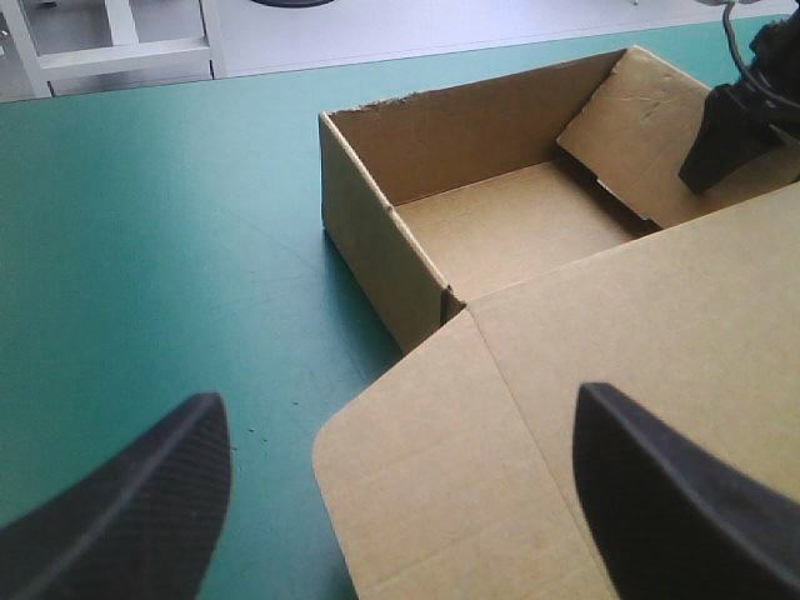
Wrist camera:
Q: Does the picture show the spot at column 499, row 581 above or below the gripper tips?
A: Below.
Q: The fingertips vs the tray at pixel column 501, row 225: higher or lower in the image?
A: Lower.
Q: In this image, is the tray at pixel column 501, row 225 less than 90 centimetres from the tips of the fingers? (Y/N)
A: Y.
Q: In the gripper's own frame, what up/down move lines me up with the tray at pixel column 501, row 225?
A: Down by 7.3 centimetres.
